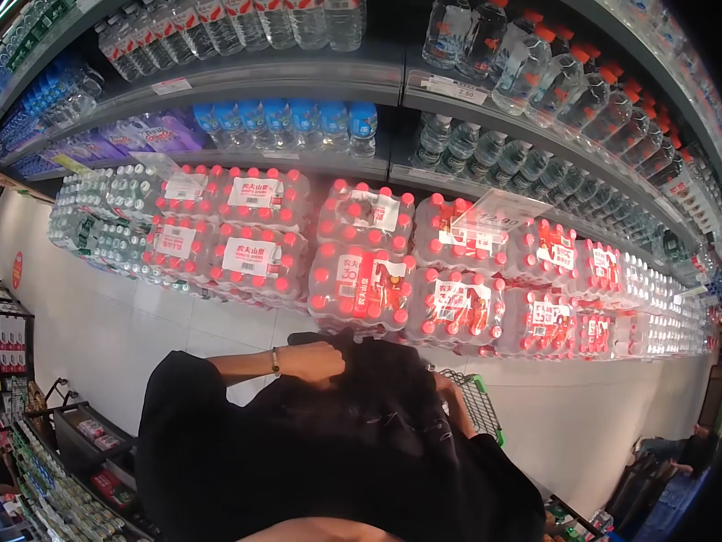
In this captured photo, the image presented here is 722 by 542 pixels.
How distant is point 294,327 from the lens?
1587 millimetres

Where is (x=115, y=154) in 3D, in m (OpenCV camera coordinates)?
(-0.828, -0.414, 0.604)

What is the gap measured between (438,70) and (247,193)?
558mm

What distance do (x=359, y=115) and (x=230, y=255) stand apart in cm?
45.8

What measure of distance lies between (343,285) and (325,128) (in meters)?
0.349

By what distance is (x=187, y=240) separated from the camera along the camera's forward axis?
0.648 meters

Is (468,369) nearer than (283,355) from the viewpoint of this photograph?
No

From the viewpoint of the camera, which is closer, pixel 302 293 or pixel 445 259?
pixel 445 259

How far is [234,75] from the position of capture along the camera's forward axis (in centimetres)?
43.1

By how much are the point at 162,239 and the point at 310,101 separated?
558 millimetres

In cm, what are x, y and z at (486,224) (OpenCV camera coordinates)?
(32.0, -11.7, 64.6)

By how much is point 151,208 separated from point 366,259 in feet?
2.349

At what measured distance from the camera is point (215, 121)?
1.758 ft

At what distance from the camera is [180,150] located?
64.3 centimetres

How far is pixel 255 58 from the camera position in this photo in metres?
0.419

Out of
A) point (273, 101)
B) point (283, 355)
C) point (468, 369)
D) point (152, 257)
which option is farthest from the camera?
point (468, 369)

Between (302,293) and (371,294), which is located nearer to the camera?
(371,294)

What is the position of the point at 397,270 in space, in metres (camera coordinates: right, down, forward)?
(0.080, -0.001, 0.609)

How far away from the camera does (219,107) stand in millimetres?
504

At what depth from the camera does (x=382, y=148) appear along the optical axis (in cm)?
68.4

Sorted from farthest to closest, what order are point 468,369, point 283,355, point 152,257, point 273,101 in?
point 468,369 → point 152,257 → point 273,101 → point 283,355

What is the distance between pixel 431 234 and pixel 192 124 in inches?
27.77

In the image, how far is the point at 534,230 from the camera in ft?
2.179
